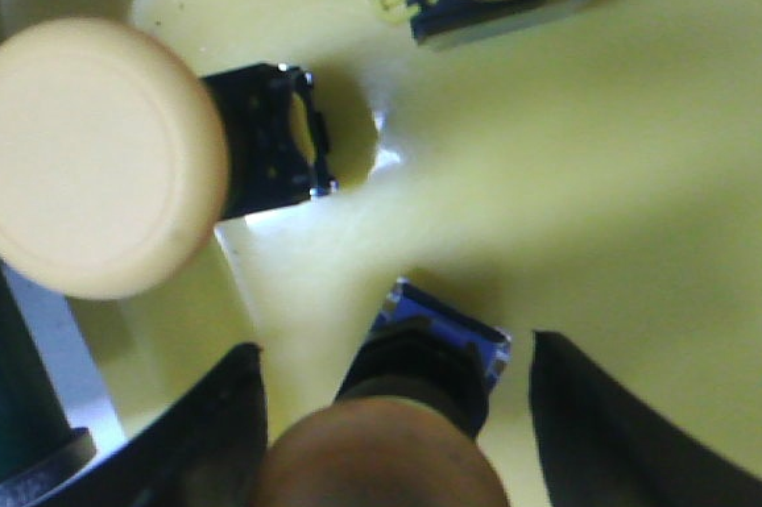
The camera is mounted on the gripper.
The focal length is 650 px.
Question: Estimate how far from the lens the yellow button at 102,166 is. Report lengths in centimetres. No need to be exact.
Answer: 9 centimetres.

Question: Work out how much the end effector should move sideways and vertically to point at the yellow button at 102,166. Report lengths in centimetres. No need to be exact.
Answer: 4 centimetres left and 5 centimetres up to line up with the yellow button at 102,166.

